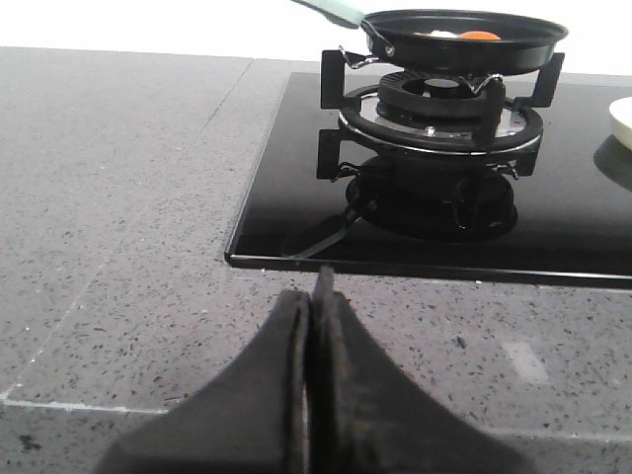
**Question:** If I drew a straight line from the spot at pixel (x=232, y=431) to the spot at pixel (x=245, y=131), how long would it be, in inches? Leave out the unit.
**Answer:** 15

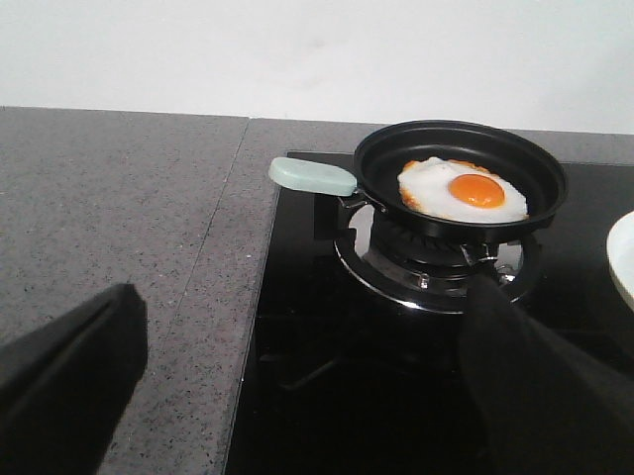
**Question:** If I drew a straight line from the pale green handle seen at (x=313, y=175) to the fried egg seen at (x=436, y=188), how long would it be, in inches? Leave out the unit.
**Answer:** 5

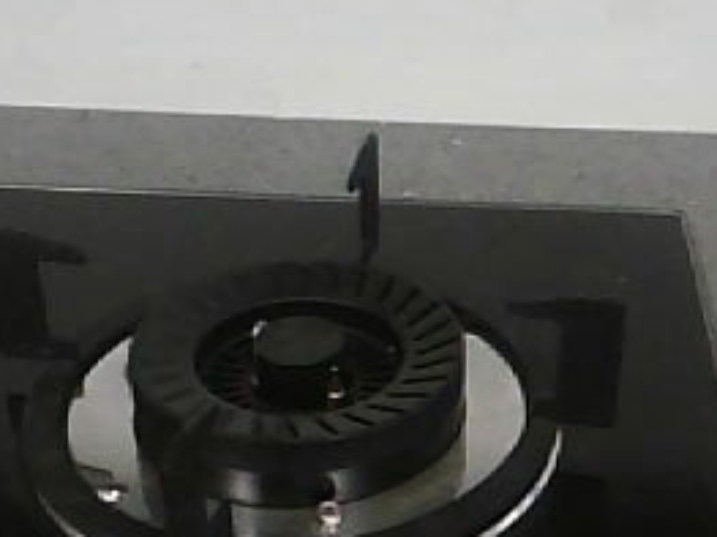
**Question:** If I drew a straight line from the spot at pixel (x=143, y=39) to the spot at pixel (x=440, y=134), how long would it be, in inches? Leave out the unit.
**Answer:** 6

